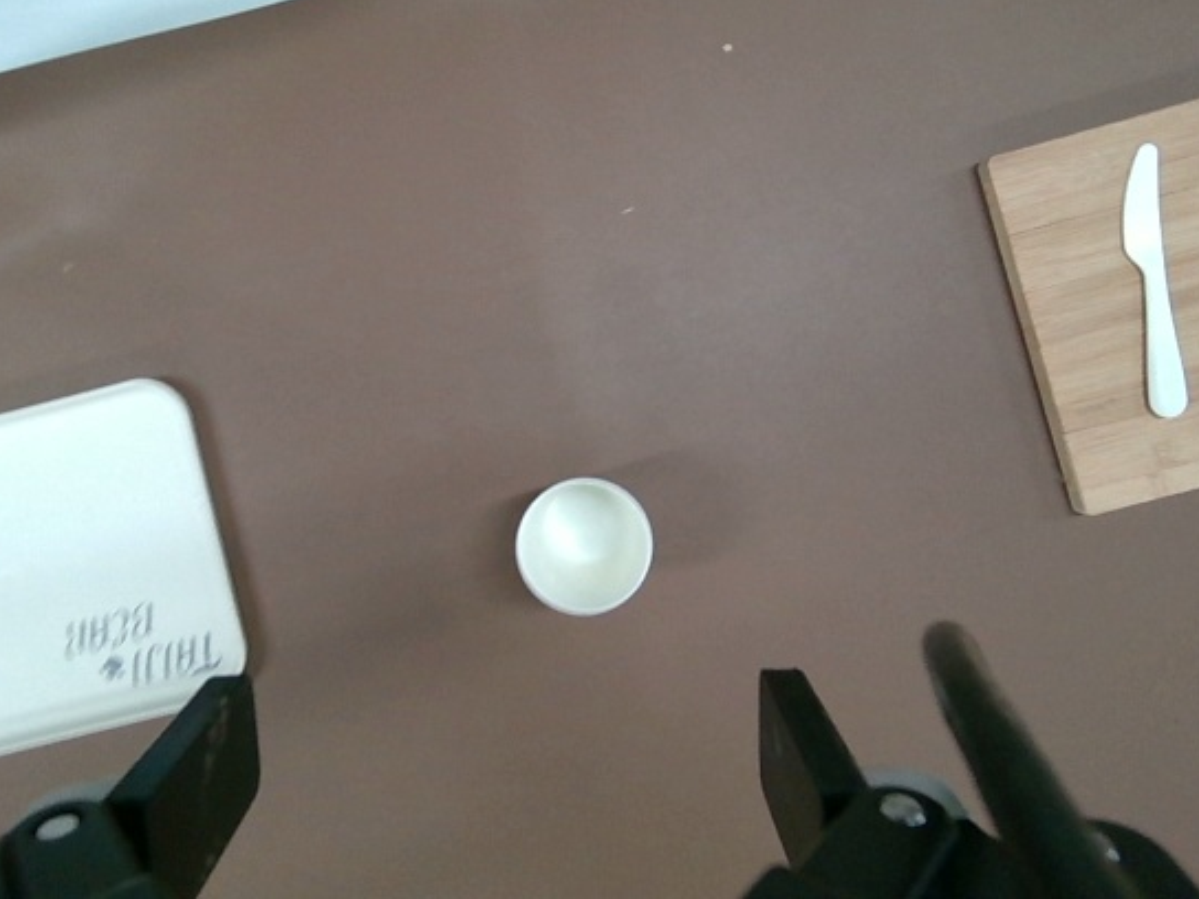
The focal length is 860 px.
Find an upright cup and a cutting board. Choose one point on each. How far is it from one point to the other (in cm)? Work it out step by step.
Upright cup: at (585, 543), depth ≈ 49.8 cm
Cutting board: at (1085, 318), depth ≈ 54.1 cm
Offset across the image ≈ 34.8 cm
Depth offset = 54.1 - 49.8 = 4.3 cm
Distance = √(offset across the image² + depth offset²) = √(34.8² + 4.3²) = 35.1 cm
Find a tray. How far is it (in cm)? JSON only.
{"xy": [7, 571], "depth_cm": 57.9}
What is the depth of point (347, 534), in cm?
57.2
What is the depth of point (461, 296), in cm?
57.1
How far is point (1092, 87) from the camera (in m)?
0.56
